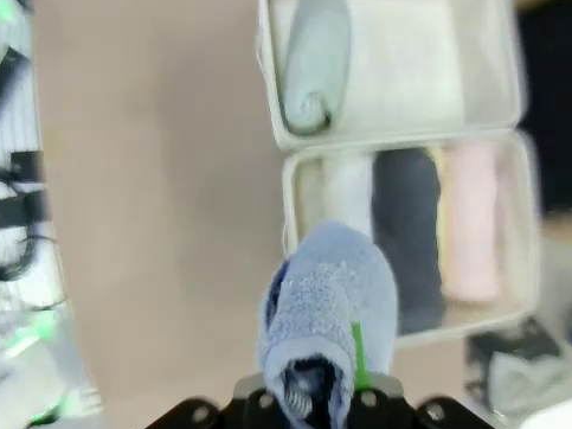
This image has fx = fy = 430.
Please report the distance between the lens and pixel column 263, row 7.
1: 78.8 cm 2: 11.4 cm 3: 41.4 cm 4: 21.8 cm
3
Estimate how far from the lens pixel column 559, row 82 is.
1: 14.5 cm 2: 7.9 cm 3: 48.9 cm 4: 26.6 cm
3
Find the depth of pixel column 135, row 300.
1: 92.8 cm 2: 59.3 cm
2
